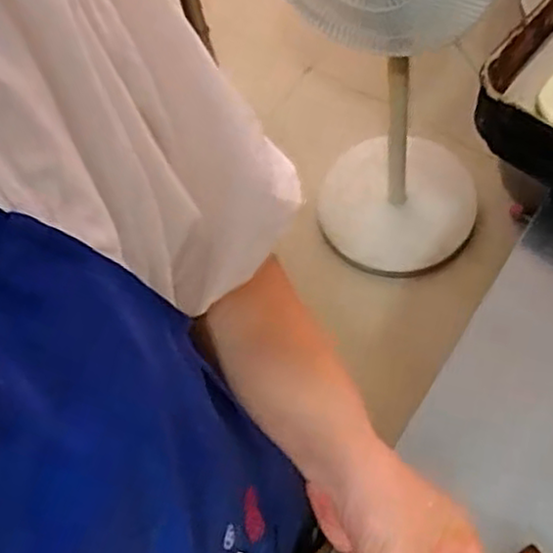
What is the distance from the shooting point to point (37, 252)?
21.9 centimetres

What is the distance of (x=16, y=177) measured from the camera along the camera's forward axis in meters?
0.220

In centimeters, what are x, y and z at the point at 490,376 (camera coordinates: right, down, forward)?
(21.9, 9.9, 70.9)

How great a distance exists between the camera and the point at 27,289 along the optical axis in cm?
21.4

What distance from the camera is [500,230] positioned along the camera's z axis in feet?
5.270

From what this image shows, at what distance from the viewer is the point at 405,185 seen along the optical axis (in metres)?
1.555

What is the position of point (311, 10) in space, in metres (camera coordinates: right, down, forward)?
(0.053, -0.394, 1.005)

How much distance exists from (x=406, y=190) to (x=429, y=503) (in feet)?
3.945

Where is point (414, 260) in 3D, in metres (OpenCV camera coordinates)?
(0.298, -0.037, 1.489)

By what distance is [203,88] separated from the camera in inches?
13.66

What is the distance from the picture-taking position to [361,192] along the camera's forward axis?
1542 millimetres

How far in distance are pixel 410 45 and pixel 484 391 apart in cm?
50.6

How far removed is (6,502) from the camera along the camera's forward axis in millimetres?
187

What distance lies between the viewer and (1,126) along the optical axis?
21.5 cm

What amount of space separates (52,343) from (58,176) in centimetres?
5.5

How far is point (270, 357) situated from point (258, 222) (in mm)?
83
